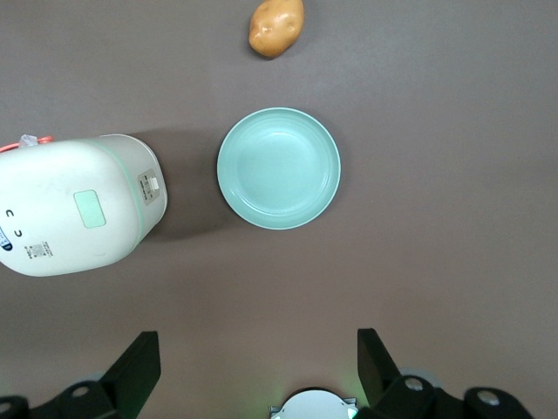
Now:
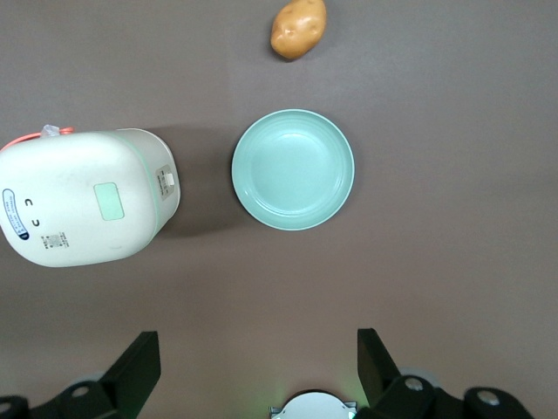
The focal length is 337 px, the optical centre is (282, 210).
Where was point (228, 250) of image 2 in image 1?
[219, 252]
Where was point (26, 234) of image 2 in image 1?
[9, 245]
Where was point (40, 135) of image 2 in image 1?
[18, 146]
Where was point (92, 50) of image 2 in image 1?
[72, 57]
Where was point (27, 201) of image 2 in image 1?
[8, 212]
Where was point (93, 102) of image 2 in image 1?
[76, 109]
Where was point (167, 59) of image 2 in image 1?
[147, 63]
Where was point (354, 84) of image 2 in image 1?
[336, 79]
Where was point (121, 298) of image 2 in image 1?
[115, 304]
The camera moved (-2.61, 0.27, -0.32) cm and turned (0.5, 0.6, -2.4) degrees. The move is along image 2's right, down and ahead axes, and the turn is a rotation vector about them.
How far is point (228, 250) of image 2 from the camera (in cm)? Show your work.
In image 1: (219, 252)
Lens distortion: small
Corrected for the turn = (219, 252) rotated by (-0.5, -0.6, 2.4) degrees = (213, 252)
Parallax in x = 213 - 228 = -15 px
Pixels from centre = 213 - 282 = -69 px
Depth = (focal length × move right - pixels from centre × move ahead) / parallax = (337 × (-2.61) - (-69) × (-0.32)) / (-15) = (-879.57 - 22.08) / (-15) = -901.65 / (-15) = 60.1 cm
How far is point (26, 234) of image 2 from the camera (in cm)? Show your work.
In image 1: (9, 245)
Lens distortion: small
Corrected for the turn = (9, 245) rotated by (-0.5, -0.6, 2.4) degrees = (2, 237)
Parallax in x = 2 - 26 = -24 px
Pixels from centre = 2 - 282 = -280 px
Depth = (focal length × move right - pixels from centre × move ahead) / parallax = (337 × (-2.61) - (-280) × (-0.32)) / (-24) = (-879.57 - 89.6) / (-24) = -969.17 / (-24) = 40.4 cm
